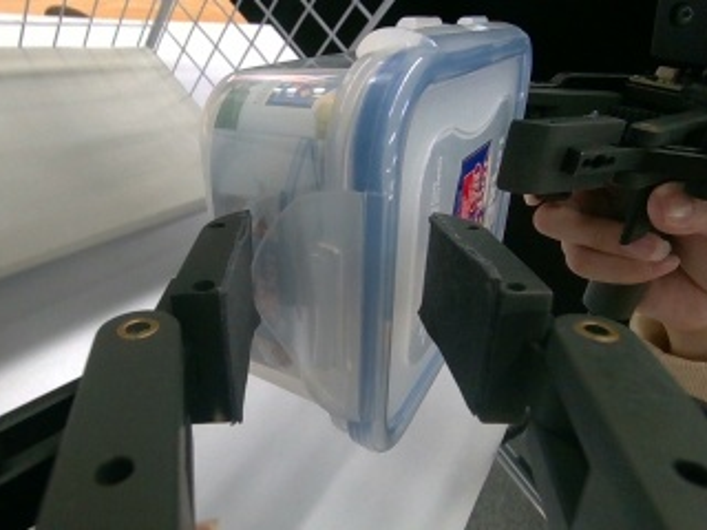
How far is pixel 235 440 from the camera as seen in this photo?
0.270 metres

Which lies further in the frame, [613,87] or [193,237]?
[193,237]

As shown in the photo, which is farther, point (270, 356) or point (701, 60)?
point (701, 60)

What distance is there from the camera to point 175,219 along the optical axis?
1.057 ft

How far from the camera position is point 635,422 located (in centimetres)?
5.9

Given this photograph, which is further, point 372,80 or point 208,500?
point 208,500

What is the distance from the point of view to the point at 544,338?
3.22 inches

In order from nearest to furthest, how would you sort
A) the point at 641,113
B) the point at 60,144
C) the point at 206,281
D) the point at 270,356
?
1. the point at 206,281
2. the point at 270,356
3. the point at 641,113
4. the point at 60,144

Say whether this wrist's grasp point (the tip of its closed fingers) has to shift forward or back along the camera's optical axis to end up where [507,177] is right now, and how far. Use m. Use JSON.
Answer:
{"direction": "forward", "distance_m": 0.060}

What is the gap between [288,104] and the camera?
0.108m

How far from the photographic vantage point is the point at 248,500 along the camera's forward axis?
0.841 feet

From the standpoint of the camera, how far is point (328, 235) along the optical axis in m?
0.106

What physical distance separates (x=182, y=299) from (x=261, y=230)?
0.153 feet

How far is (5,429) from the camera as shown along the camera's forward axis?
61mm

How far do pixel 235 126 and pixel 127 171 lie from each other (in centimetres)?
22.8

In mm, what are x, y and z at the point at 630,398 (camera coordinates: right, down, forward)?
(35, 17, 64)

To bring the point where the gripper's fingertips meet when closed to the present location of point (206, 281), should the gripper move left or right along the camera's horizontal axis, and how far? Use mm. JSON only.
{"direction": "left", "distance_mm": 20}

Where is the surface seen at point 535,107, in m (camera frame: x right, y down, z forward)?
(0.079, -0.069, 0.217)

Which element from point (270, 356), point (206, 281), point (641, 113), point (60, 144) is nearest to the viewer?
point (206, 281)

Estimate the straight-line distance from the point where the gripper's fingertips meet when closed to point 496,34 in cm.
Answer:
8.8

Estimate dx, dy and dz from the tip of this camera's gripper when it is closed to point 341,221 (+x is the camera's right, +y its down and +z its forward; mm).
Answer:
(3, -5, -5)

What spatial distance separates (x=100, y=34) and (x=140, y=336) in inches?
15.76

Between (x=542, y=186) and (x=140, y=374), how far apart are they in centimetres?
14.3

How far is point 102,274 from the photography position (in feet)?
0.892

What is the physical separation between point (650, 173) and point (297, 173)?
0.133 metres

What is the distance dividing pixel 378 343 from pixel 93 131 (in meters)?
0.292

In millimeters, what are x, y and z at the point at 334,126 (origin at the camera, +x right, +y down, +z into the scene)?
(-4, -28, 98)
